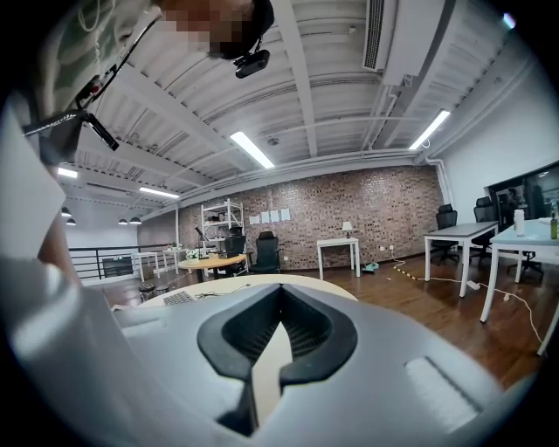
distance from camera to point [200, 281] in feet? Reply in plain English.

In camera coordinates, point [200, 281] has a depth of 4.9 feet.

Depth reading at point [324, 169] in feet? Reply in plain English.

The distance between the lens and point [324, 169] is 9.9 feet.

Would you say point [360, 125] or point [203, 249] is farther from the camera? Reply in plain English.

Of the pair point [360, 125] and point [203, 249], the one farther out is point [203, 249].

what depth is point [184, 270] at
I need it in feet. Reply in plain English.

Along the camera's viewing axis, point [184, 270] is 12.1 feet out.

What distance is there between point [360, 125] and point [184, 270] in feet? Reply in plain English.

Between point [360, 125] and point [184, 270], the distance is 20.6 feet.

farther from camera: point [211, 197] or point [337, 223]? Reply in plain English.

Of point [211, 197] and point [337, 223], the one sitting further away is point [211, 197].

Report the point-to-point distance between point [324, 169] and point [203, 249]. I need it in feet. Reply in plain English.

The vector from point [324, 169] to point [203, 249] has a length of 12.3 feet.

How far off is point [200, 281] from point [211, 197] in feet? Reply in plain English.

Point [211, 197] and point [200, 281] sit about 10.1 feet from each other.

